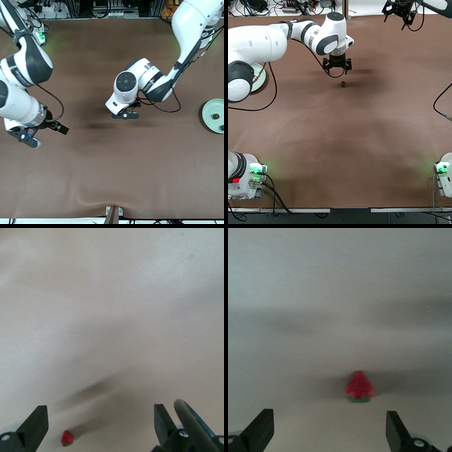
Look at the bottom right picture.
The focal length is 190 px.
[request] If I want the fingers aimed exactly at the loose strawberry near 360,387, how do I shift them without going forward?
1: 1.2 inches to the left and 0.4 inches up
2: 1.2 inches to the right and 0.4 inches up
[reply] 2
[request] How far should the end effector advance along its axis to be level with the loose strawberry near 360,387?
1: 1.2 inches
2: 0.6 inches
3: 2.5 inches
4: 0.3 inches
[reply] 3
